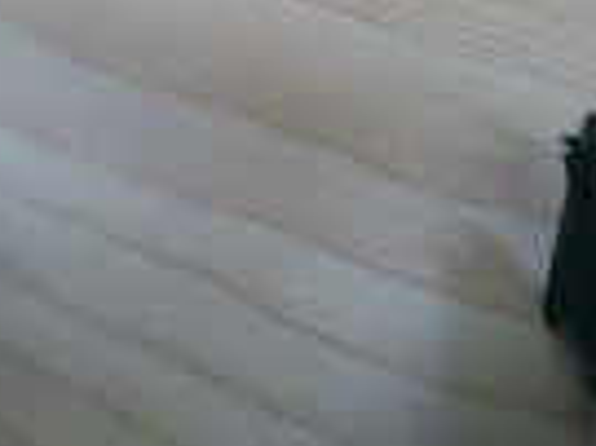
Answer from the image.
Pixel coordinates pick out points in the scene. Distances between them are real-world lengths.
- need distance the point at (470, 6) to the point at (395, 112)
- Roughly 2 centimeters.
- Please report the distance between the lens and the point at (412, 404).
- Roughly 11 centimeters.
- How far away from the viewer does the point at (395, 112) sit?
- Roughly 12 centimeters.
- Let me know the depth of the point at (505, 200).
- Roughly 12 centimeters.
